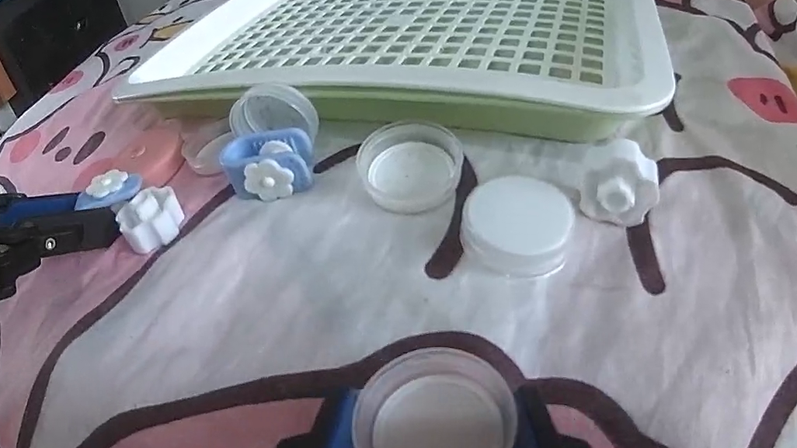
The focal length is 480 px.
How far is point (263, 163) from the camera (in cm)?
17.4
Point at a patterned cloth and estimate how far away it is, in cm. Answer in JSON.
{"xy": [764, 343], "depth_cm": 12.3}
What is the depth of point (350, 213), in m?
0.176
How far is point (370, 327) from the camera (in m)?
0.142
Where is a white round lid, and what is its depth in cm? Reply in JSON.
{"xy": [518, 220], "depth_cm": 15.3}
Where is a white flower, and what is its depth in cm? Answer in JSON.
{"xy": [268, 178], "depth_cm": 18.0}
